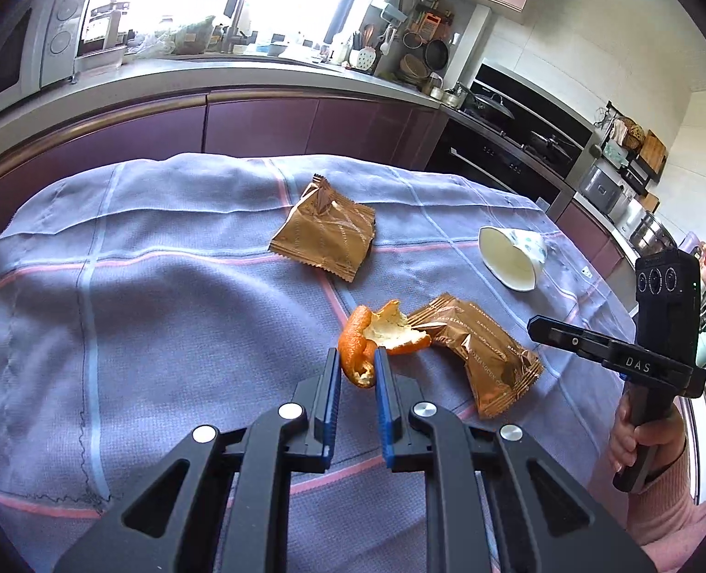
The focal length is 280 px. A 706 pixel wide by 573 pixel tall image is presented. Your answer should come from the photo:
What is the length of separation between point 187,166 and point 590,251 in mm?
1746

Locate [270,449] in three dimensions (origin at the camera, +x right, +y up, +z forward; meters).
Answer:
(-0.021, -0.042, 0.061)

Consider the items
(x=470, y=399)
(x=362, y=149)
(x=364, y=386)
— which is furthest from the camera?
(x=362, y=149)

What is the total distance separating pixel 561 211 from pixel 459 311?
5.099 feet

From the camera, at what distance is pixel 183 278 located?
0.476 ft

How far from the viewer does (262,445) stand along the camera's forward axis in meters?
0.062

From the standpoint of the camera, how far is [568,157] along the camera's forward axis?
1.146m

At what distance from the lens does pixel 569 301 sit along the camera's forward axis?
310 millimetres

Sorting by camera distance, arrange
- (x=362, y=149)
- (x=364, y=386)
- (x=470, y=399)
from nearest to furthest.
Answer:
(x=364, y=386) → (x=470, y=399) → (x=362, y=149)

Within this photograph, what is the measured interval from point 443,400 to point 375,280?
0.101 m

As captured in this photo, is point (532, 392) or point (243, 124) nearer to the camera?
point (532, 392)

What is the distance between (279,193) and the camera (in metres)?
0.240

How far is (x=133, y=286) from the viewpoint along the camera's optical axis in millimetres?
127

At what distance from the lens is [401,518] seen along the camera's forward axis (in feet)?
0.334

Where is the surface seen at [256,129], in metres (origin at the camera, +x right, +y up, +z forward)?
(-0.216, 0.350, 0.538)

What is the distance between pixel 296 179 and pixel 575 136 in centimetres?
198.1

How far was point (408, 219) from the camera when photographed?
0.976 feet

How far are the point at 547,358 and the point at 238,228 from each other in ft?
0.975

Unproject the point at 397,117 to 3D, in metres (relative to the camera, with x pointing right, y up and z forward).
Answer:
(0.187, 0.725, 1.051)

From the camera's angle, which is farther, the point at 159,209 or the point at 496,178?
the point at 496,178

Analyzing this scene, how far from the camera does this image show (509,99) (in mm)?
1322

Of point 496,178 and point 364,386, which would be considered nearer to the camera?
point 364,386

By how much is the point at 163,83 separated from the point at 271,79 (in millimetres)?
246
